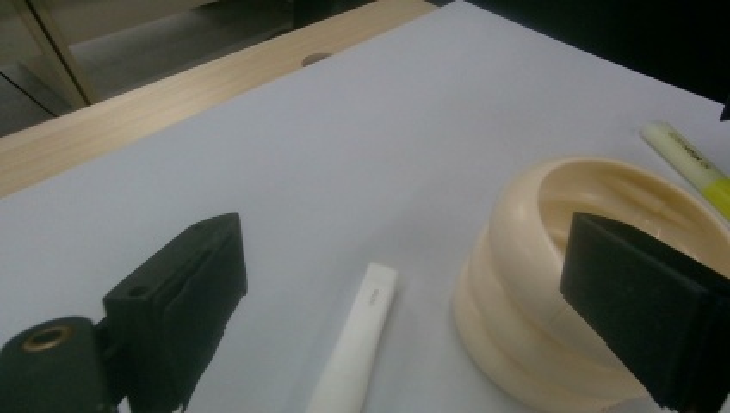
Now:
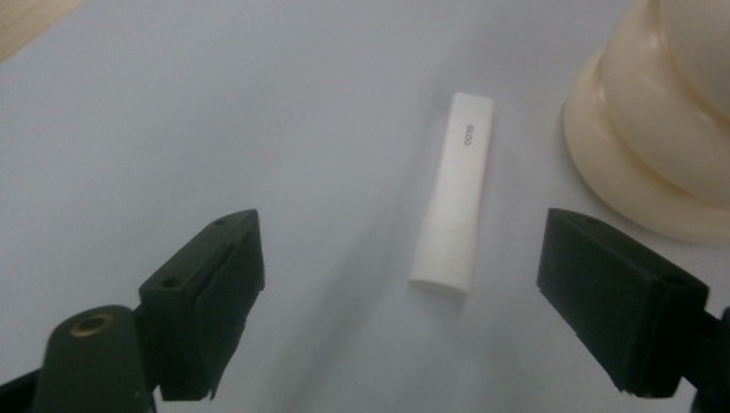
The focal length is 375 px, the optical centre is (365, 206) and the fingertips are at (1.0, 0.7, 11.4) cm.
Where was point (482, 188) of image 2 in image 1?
[378, 342]
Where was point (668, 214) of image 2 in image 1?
[518, 382]
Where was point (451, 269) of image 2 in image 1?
[340, 408]
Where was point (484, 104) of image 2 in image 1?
[390, 274]
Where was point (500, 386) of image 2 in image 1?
out of view
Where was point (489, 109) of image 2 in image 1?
[393, 279]
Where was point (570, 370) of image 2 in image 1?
out of view
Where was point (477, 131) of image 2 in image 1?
[381, 295]
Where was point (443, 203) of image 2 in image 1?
[342, 351]
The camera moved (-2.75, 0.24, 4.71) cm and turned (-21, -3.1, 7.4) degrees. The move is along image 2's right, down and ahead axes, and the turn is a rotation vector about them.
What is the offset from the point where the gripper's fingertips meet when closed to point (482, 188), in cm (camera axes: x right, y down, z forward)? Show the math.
Match in image 1: (378, 342)
Lens distortion: small
Corrected for the turn = (378, 342) rotated by (21, 3.1, -7.4) degrees = (405, 196)
Disparity in x = 405 - 482 = -77 px
Pixels from centre = 405 - 365 = 40 px
Depth = (focal length * move right - pixels from centre * move ahead) / disparity = (375 * (-2.75) - 40 * 4.71) / (-77) = (-1031.25 - 188.4) / (-77) = -1219.65 / (-77) = 15.8 cm
Right of the camera = (x - centre x) * depth / focal length = (482 - 365) * 15.8 / 375 = 4.9 cm
Down from the camera = (y - centre y) * depth / focal length = (188 - 206) * 15.8 / 375 = -0.8 cm
From the fingertips = (right, down, depth) - fingertips = (4.9, -0.8, 15.8) - (1.0, 0.7, 11.4) = (3.9, -1.5, 4.4) cm
Between the fingers? no
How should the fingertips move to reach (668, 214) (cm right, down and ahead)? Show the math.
Match in image 1: (518, 382)
Lens distortion: small
Corrected for the turn = (518, 382) rotated by (21, 3.1, -7.4) degrees = (540, 215)
Disparity in x = 540 - 668 = -128 px
Pixels from centre = 540 - 365 = 175 px
Depth = (focal length * move right - pixels from centre * move ahead) / disparity = (375 * (-2.75) - 175 * 4.71) / (-128) = (-1031.25 - 824.25) / (-128) = -1855.5 / (-128) = 14.5 cm
Right of the camera: about 11.9 cm
Down from the camera: about 0.3 cm
From the fingertips = (right, down, depth) - fingertips = (11.9, 0.3, 14.5) - (1.0, 0.7, 11.4) = (10.9, -0.4, 3.1) cm
Between the fingers? no
